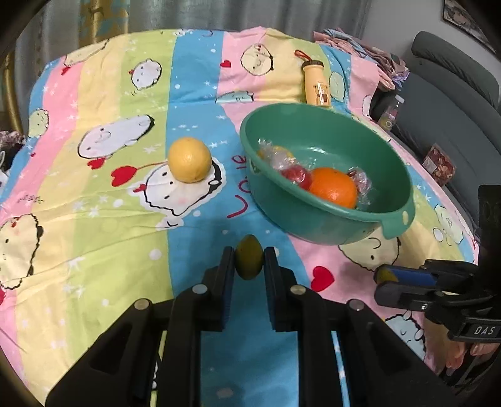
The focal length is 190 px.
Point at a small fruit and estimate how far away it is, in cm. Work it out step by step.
Position in the image: (248, 261)
Edges: (249, 234), (249, 280)
Span in pixels = 280 - 234 = 46 px
Real span: about 2.9 cm
Distance from the camera = focal length * real span / span in pixels = 190 * 2.9 / 46 = 12.0 cm
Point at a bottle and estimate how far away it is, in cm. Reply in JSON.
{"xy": [316, 84], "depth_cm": 41.5}
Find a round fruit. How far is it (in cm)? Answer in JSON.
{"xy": [189, 159], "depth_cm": 20.1}
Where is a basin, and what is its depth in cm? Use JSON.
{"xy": [325, 216], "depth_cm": 13.5}
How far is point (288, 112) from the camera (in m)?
0.247
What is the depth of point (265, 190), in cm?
16.3
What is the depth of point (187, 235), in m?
0.177
